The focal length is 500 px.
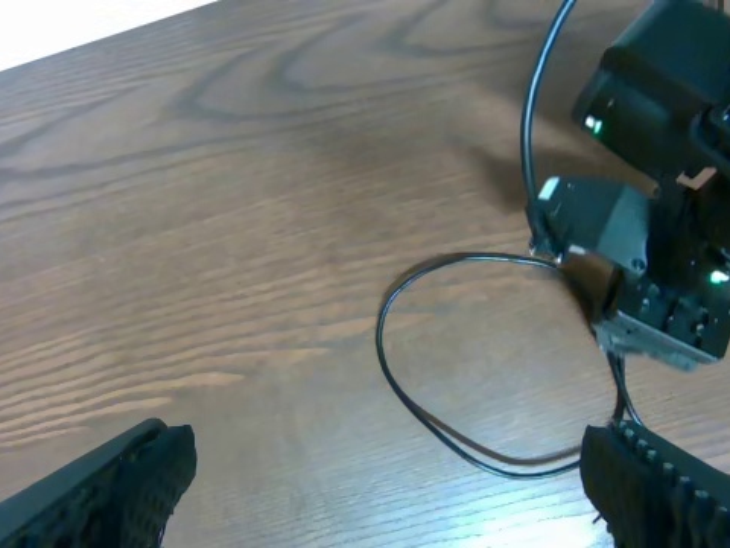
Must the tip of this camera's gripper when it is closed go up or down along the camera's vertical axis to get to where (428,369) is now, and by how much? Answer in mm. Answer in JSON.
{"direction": "down", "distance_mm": 41}

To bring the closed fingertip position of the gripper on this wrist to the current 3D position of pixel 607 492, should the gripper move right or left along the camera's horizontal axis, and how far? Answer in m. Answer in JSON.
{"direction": "right", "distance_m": 0.042}

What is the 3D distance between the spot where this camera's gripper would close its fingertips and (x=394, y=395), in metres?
0.301

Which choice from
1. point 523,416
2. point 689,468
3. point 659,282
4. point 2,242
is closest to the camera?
point 689,468

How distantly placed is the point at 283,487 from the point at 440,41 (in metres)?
0.403

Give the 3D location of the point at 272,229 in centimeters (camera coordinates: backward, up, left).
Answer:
(-42.7, 3.8, 7.8)

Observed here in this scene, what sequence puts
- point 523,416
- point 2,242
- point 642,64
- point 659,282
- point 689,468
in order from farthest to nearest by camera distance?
point 2,242 → point 523,416 → point 659,282 → point 642,64 → point 689,468

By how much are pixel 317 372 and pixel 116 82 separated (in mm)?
332

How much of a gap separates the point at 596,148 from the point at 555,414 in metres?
0.224

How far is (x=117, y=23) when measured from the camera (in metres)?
0.477

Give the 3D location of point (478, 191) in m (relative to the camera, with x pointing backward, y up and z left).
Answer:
(-0.413, 0.070, -0.096)

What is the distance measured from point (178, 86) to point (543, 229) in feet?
1.175

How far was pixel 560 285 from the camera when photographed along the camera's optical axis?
0.390m

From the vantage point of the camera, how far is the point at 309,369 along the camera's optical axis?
0.400m

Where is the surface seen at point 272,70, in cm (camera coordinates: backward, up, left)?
(-45.7, 18.6, 8.4)

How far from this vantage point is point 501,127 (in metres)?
0.422

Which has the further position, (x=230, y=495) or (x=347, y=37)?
(x=347, y=37)

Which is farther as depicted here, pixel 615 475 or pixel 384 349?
pixel 384 349

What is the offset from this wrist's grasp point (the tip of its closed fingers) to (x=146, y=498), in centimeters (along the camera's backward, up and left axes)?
(0.9, -0.4, 4.1)

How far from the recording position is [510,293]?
0.394 meters

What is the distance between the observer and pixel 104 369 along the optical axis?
16.53 inches

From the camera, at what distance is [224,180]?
44.1 cm

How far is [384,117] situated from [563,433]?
300mm

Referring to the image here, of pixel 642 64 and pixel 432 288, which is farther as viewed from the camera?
pixel 432 288

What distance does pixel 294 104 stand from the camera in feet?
1.471

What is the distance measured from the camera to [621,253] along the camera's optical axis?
28.0 cm

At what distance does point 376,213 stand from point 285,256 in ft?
0.278
